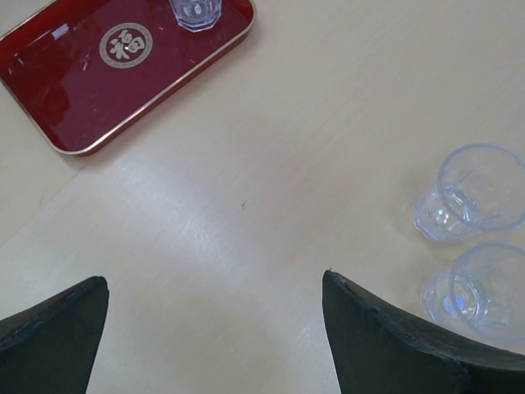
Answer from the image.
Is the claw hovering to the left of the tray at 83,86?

No.

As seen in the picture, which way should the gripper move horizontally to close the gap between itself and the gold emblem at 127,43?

left

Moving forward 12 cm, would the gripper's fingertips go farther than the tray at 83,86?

No.

